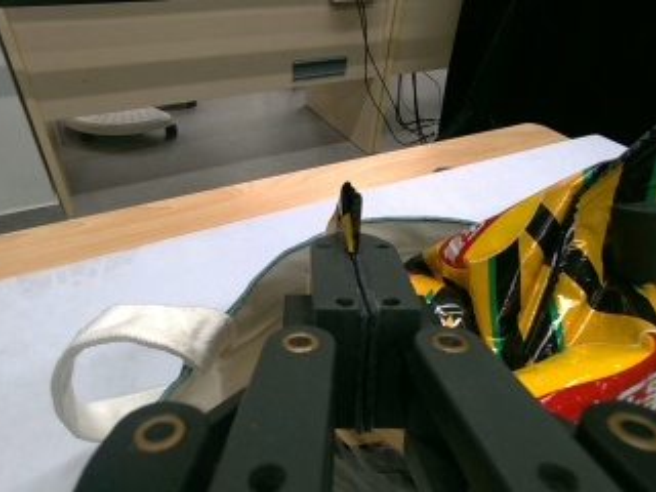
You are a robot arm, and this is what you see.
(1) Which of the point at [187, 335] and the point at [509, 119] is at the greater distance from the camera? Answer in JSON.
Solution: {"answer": "point at [509, 119]"}
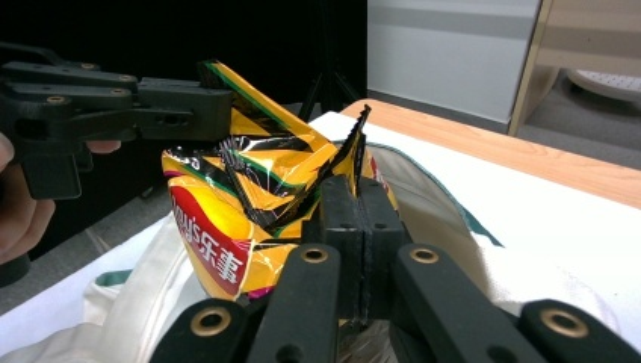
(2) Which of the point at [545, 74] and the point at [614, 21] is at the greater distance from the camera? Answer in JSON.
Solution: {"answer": "point at [545, 74]"}
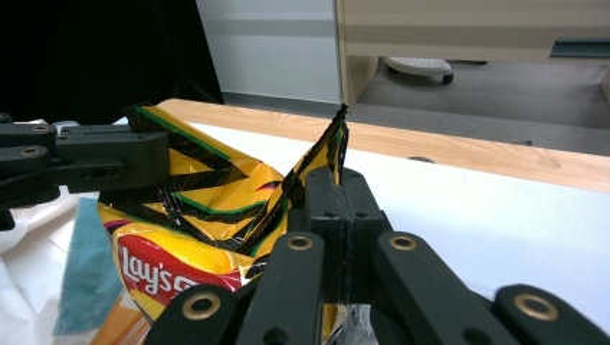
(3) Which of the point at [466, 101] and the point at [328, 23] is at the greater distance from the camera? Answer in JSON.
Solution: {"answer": "point at [466, 101]"}
